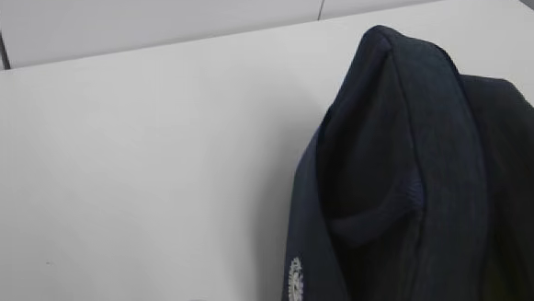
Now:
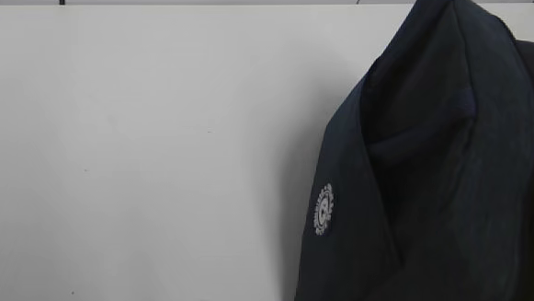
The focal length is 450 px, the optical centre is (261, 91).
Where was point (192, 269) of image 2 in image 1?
out of view
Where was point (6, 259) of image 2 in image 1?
out of view
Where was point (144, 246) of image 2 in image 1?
out of view
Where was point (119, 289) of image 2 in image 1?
out of view
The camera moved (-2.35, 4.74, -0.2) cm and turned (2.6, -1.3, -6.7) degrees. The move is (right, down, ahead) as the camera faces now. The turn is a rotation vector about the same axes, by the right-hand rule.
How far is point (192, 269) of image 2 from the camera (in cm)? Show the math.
Same point in image 1: out of view, so can't triangulate
Depth by eye: about 27.2 cm
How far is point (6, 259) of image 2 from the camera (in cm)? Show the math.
Same point in image 1: out of view, so can't triangulate
Depth by eye: about 25.4 cm
